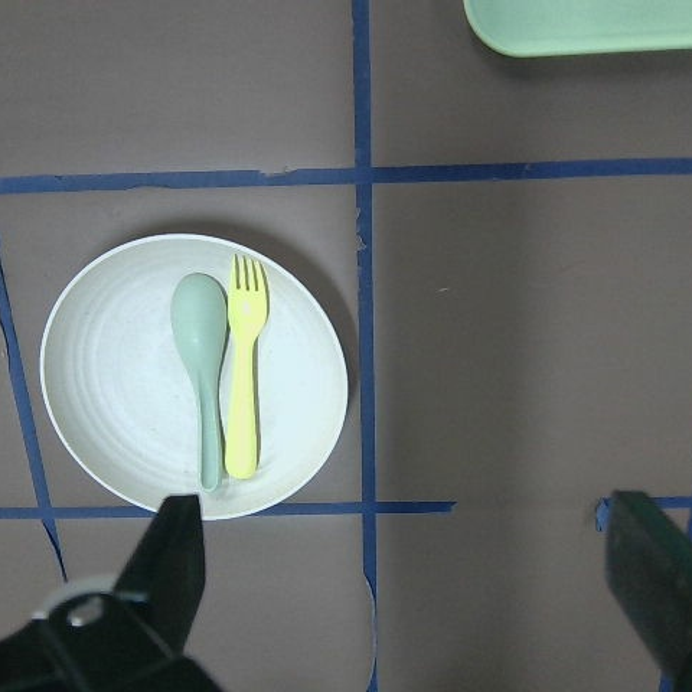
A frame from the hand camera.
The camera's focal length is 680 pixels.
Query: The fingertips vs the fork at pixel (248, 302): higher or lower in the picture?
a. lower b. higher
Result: a
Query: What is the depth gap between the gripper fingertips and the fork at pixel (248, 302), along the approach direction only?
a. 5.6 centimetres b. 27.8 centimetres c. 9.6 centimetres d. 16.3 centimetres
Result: b
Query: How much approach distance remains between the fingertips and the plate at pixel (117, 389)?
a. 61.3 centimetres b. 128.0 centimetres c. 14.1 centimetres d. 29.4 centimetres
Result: d
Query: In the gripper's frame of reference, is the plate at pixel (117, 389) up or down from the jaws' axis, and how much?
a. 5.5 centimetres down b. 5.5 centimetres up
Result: a
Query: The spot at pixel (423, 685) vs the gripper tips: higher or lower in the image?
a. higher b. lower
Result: b
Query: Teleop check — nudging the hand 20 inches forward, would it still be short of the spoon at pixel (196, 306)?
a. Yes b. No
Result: b
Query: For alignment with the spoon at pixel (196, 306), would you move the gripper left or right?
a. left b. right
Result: a
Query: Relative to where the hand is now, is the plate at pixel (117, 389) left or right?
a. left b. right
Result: a
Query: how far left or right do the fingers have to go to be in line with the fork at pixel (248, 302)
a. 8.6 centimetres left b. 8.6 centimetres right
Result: a
